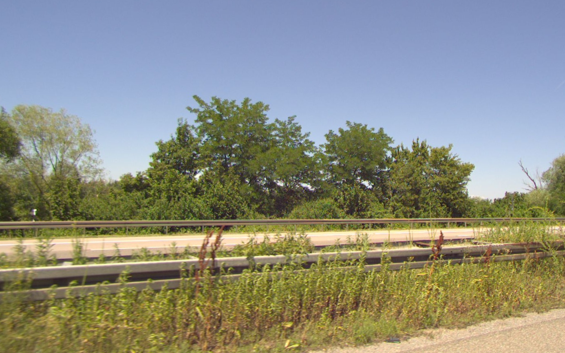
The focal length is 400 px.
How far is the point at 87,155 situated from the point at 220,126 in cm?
1041

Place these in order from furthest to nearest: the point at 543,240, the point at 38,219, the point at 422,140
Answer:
the point at 422,140, the point at 38,219, the point at 543,240

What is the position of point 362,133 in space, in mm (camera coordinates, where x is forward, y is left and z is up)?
(36569, -7385, 3757)

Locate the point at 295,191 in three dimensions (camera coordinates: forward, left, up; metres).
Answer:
(37.37, -1.27, -1.33)

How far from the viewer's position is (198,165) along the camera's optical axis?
96.8ft

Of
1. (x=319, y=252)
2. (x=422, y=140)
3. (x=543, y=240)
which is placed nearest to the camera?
(x=319, y=252)

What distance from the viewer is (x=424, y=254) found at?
19.7ft

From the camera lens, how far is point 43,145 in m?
26.0

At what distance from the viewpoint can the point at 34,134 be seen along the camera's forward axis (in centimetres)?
2639

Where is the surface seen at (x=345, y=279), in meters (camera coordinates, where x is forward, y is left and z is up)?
(4.79, -0.77, -1.20)

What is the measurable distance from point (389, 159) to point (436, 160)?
4527mm

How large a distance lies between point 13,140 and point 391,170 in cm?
2875

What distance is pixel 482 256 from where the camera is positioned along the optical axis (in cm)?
603

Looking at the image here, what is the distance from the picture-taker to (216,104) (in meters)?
32.5

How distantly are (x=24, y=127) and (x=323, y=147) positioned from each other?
23.3 metres

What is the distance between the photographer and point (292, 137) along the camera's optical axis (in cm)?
3636

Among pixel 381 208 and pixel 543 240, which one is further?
pixel 381 208

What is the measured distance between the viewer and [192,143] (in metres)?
30.9

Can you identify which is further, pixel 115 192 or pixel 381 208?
pixel 381 208

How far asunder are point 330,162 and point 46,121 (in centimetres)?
2332

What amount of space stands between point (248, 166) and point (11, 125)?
14625mm

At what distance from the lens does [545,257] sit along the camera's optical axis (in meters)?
7.49

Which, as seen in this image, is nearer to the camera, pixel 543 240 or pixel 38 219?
pixel 543 240
